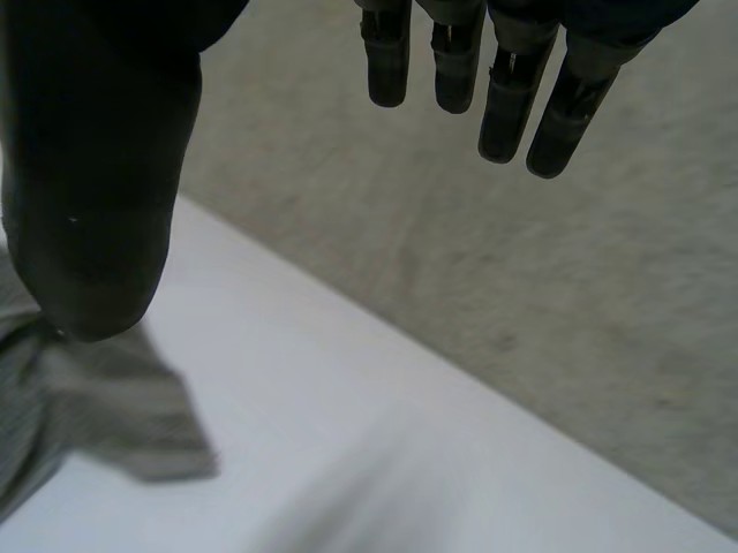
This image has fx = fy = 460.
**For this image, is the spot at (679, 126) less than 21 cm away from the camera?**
Nope.

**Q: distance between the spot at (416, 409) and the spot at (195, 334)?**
27.7 cm.

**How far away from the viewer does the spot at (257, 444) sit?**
41.8 cm.

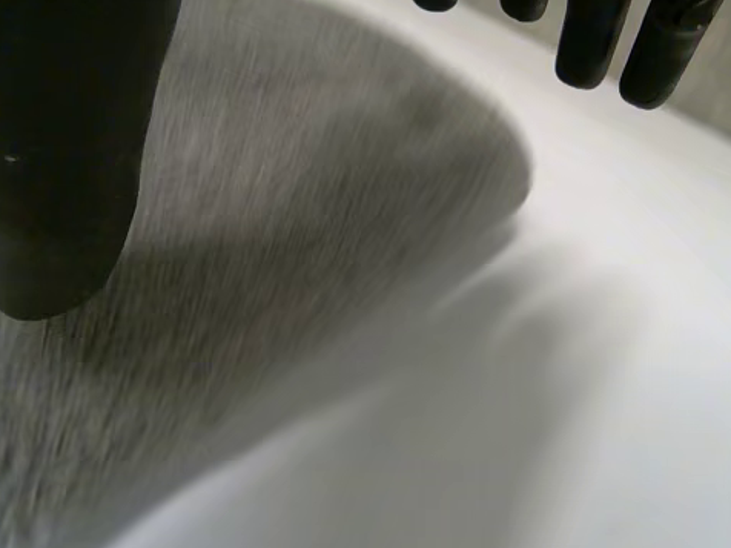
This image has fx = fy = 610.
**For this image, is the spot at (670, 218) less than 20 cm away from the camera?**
Nope.

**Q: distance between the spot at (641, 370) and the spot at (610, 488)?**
6.9 cm.

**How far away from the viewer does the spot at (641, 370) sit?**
25.7 cm.

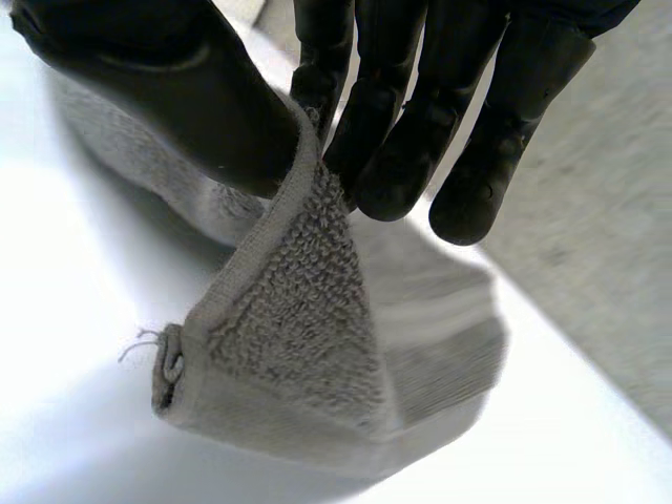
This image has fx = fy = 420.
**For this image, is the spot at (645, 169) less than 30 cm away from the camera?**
Nope.

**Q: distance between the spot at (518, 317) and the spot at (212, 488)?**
46.3 cm.

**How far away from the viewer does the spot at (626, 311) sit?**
54.0 cm.

